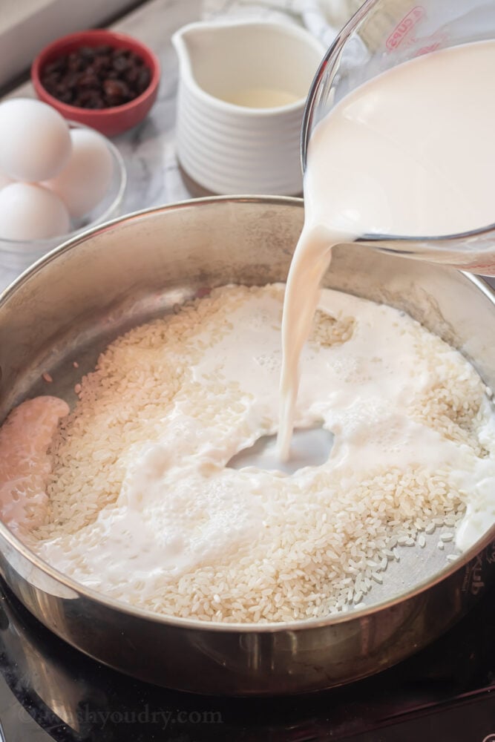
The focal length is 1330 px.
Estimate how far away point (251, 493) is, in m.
0.66
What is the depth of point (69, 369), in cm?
72.7
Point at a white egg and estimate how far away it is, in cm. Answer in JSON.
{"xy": [84, 173], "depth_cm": 78.2}
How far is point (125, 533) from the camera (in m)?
0.64
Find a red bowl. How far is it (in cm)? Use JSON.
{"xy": [99, 115], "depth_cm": 82.2}
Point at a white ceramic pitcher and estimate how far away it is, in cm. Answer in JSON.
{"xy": [243, 104], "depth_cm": 81.6}
